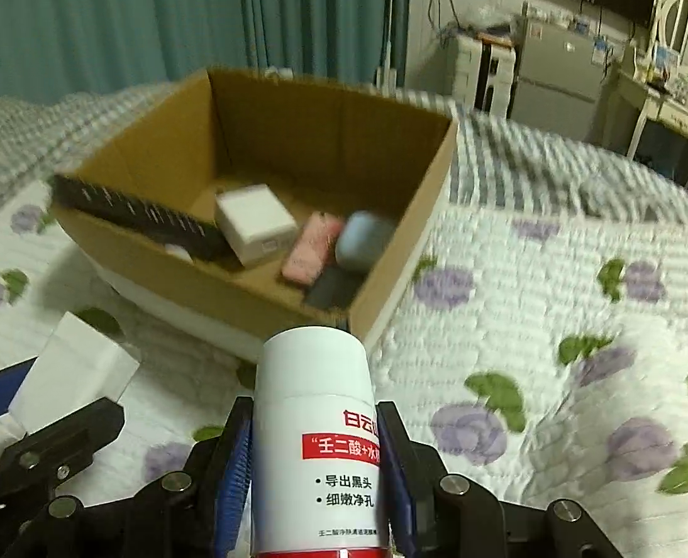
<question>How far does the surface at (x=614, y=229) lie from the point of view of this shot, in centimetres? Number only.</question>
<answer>30.0</answer>
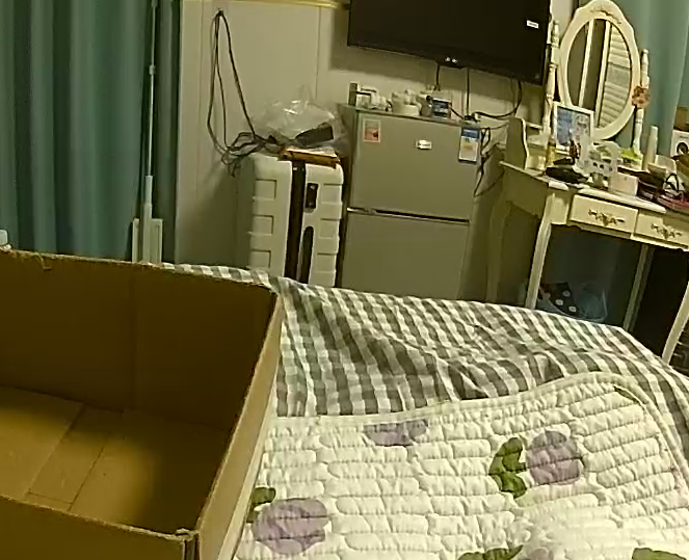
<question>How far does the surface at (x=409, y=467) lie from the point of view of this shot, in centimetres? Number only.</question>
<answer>40.5</answer>
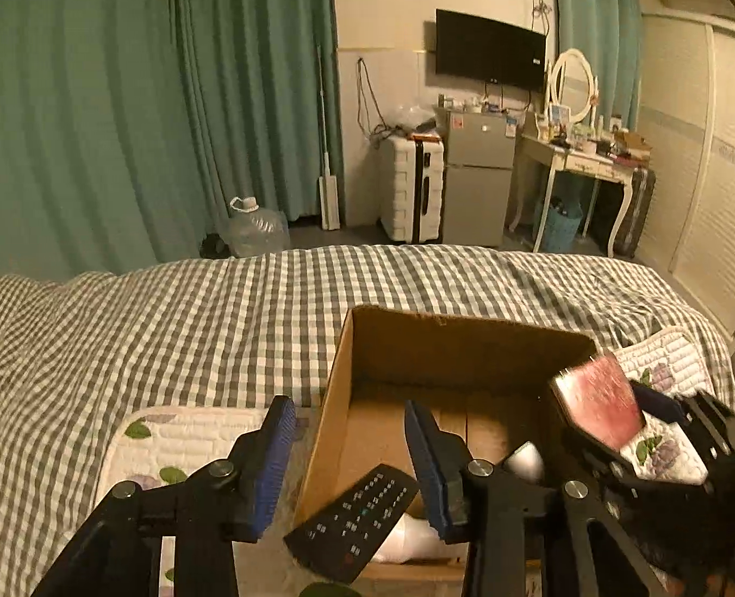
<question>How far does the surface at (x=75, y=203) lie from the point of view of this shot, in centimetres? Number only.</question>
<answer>78.6</answer>
